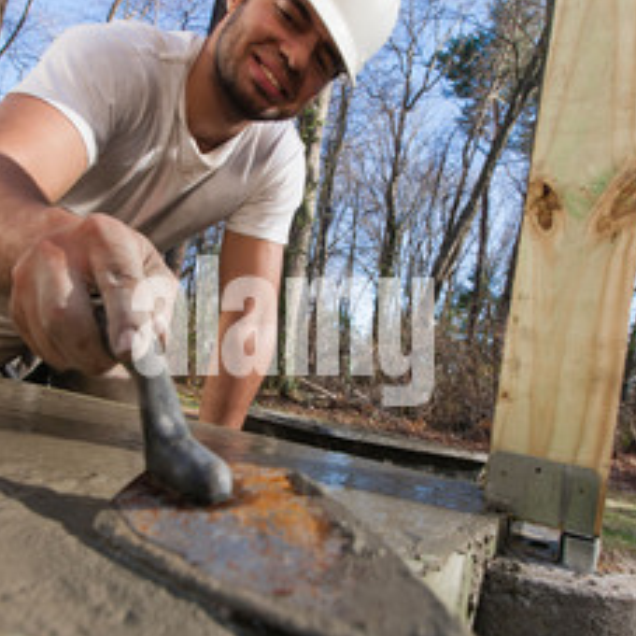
Query: I'd like to know which is nearer the camera: the trowel or the surface at (68, 259).
Result: The trowel.
Query: How far is the trowel at pixel (281, 556) to the white t-shirt at pixel (161, 141)?
Result: About 32.7 in.
Query: what is distance between the surface at (68, 259) and the surface at (236, 74)
Result: About 21.5 in.
